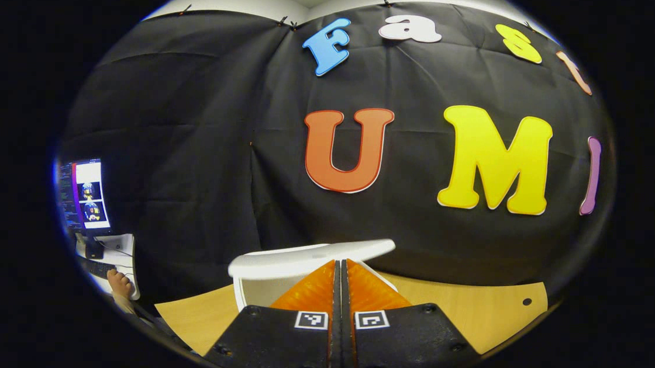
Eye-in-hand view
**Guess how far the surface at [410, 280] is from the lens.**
That's 20.7 inches.

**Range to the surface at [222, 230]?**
About 28.5 inches.

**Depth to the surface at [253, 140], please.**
29.3 inches, roughly.

